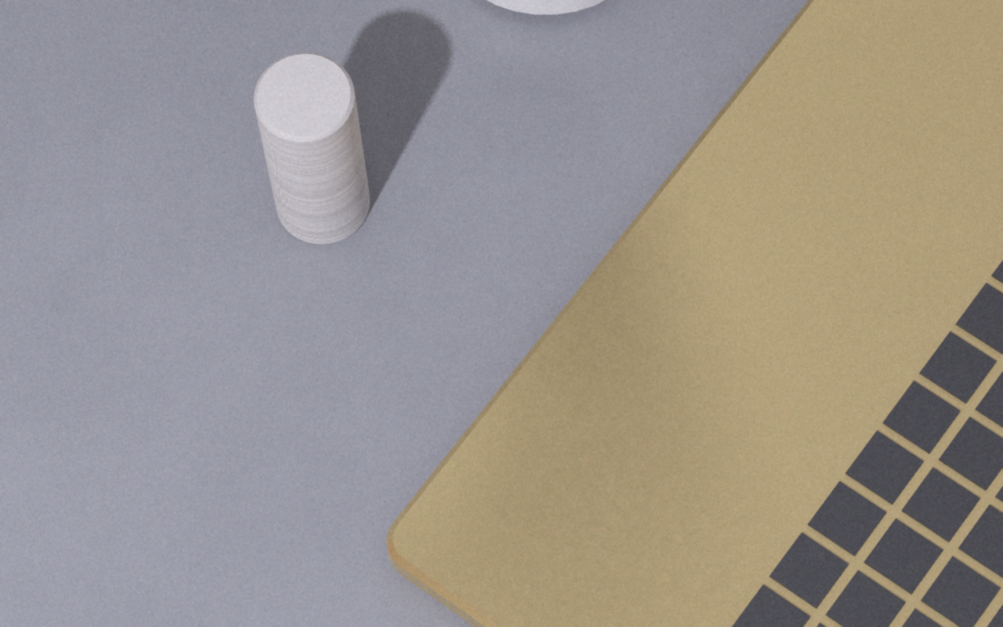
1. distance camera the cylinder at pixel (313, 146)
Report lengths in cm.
approximately 83.8 centimeters
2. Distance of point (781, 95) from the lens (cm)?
approximately 90.0 centimeters
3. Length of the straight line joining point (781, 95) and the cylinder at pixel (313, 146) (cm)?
approximately 15.2 centimeters
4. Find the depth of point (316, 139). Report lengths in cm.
approximately 83.4 centimeters
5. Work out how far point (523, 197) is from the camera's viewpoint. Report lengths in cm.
approximately 90.2 centimeters
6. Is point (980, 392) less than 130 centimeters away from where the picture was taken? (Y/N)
Y
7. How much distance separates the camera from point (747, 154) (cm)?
approximately 89.2 centimeters
